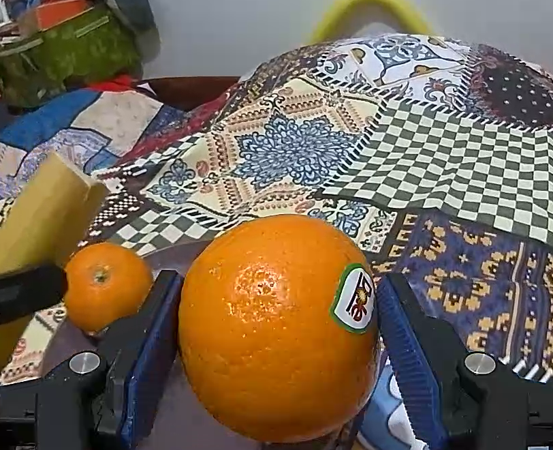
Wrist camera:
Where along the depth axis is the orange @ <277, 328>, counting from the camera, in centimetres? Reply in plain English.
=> The distance from the camera to the orange @ <277, 328> is 9.3 centimetres.
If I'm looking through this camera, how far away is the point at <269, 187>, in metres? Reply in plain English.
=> The point at <269, 187> has a depth from the camera of 0.369 metres.
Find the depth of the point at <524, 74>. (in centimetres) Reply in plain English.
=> The depth of the point at <524, 74> is 45.5 centimetres.
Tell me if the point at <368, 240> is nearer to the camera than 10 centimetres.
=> no
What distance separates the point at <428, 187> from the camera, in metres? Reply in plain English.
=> The camera sees the point at <428, 187> at a depth of 0.340 metres.
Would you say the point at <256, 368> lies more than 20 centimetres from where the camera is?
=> no
